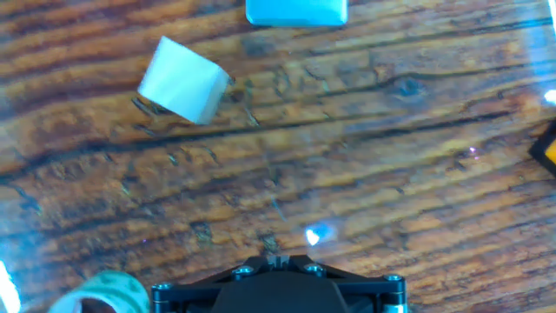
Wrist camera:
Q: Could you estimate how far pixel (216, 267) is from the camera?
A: 367 millimetres.
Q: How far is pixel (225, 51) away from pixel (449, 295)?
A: 308 millimetres.
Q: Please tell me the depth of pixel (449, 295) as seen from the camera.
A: 377 millimetres.
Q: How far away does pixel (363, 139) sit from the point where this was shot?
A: 357 millimetres.
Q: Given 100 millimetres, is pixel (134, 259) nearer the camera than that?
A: Nope.
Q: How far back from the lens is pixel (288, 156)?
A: 357 millimetres.
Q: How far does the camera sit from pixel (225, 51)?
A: 343 millimetres.
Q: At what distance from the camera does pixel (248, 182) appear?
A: 359 millimetres.
